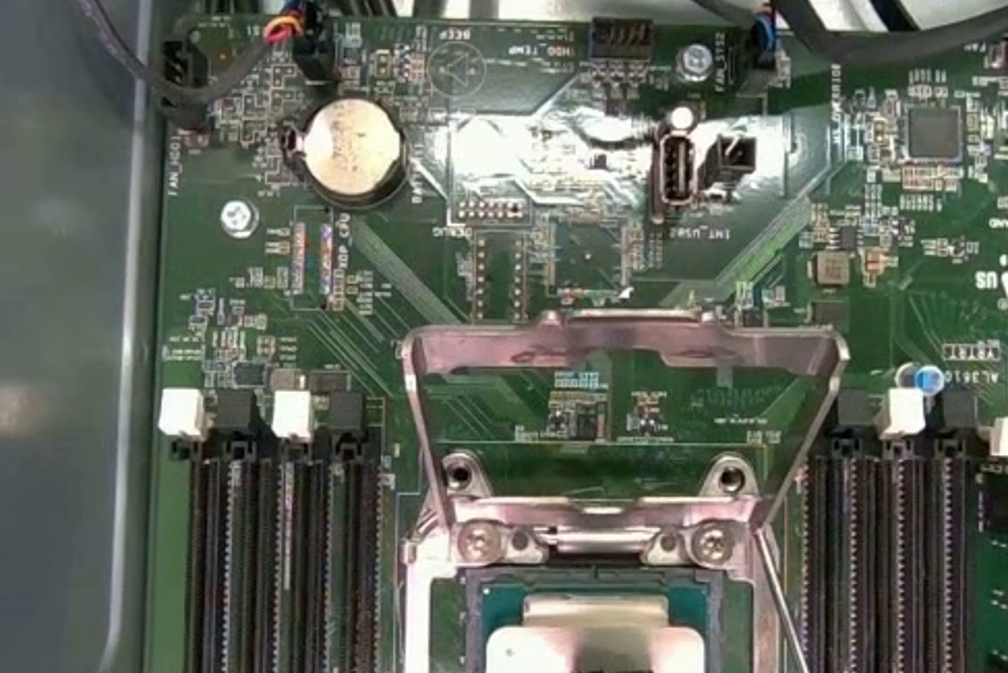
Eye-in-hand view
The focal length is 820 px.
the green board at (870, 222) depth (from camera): 176 millimeters
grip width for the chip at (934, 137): 12 millimeters
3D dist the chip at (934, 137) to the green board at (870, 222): 24 millimeters
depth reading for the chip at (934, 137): 177 millimeters
